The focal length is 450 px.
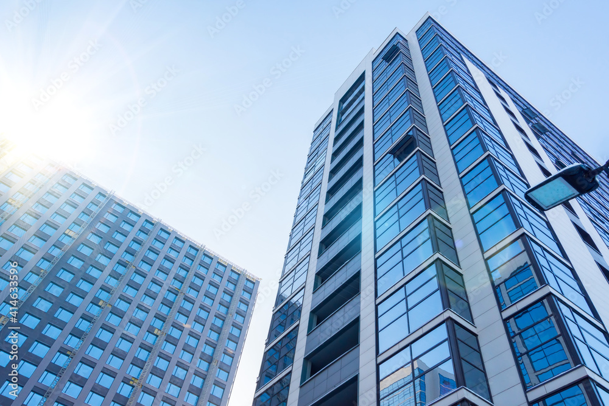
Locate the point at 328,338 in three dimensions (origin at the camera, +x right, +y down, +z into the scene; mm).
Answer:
(1322, 7432, 24562)

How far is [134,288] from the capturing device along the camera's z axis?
64.9 m

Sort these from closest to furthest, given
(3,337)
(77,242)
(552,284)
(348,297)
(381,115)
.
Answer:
(552,284) < (348,297) < (381,115) < (3,337) < (77,242)

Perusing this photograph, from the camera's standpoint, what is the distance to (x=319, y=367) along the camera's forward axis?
26344 mm

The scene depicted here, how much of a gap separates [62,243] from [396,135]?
51.6 metres

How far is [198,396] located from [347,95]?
4365 centimetres

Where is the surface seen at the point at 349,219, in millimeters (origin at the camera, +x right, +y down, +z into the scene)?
(3222, 1168, 31734)

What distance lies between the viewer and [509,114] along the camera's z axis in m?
38.6

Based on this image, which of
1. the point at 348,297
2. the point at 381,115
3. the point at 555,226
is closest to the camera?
the point at 555,226

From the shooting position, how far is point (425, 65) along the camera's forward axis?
4166 centimetres

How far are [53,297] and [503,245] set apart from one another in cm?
5615

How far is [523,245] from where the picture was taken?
18469mm

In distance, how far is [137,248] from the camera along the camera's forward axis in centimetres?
7025

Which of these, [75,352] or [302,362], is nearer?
[302,362]

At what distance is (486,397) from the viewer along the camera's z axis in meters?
15.0

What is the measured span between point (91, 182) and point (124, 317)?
80.5 feet

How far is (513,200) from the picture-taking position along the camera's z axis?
21.0 m

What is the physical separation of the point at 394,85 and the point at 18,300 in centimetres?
4990

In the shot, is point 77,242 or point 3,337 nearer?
point 3,337

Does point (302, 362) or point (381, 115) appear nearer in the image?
point (302, 362)

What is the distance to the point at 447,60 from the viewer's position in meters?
38.3

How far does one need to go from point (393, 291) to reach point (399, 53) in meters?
32.3

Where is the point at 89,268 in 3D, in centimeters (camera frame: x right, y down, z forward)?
(-3016, 924, 6278)
